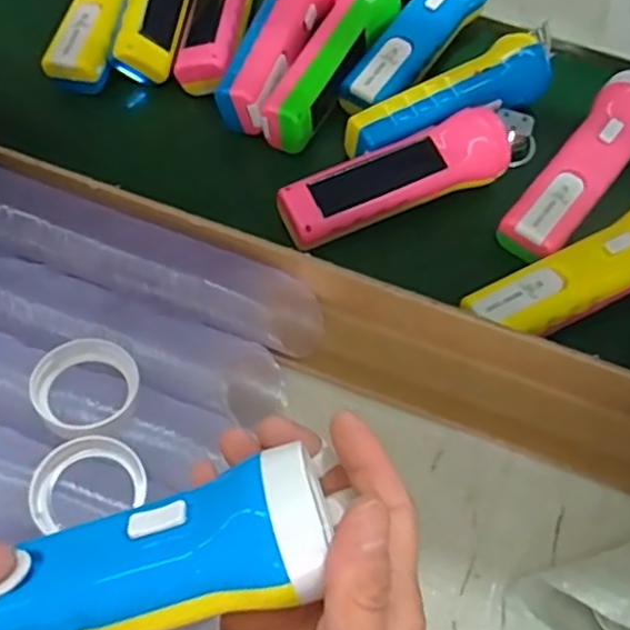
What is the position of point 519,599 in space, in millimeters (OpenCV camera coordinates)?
(108, 150, 368)

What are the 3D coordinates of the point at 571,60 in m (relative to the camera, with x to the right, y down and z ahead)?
(0.212, -0.210, 0.581)

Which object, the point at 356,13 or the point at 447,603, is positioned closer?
the point at 447,603

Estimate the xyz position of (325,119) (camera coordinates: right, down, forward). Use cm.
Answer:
(0.7, -14.7, 52.8)

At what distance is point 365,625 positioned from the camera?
21.0cm

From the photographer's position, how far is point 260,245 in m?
0.408

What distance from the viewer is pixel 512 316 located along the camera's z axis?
0.421 metres

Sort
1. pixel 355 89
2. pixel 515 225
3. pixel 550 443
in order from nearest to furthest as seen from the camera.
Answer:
pixel 550 443 → pixel 515 225 → pixel 355 89

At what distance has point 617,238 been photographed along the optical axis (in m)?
0.445

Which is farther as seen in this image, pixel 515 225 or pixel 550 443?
pixel 515 225

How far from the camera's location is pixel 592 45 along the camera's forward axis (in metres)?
0.595

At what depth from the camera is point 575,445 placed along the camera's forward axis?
1.347 feet

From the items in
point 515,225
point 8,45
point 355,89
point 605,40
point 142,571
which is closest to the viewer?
point 142,571

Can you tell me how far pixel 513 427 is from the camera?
42.2cm

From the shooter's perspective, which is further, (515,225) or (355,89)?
(355,89)

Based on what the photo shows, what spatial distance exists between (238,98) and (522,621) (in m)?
0.373

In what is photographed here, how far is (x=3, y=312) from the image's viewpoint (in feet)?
1.320

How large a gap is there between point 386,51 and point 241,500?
0.392m

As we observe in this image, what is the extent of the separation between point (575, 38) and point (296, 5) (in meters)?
0.242

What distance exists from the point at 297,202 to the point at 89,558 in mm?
278

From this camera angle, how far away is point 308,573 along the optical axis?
0.228 meters

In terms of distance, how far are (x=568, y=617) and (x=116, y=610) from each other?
0.244 meters

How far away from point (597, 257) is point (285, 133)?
22.6cm
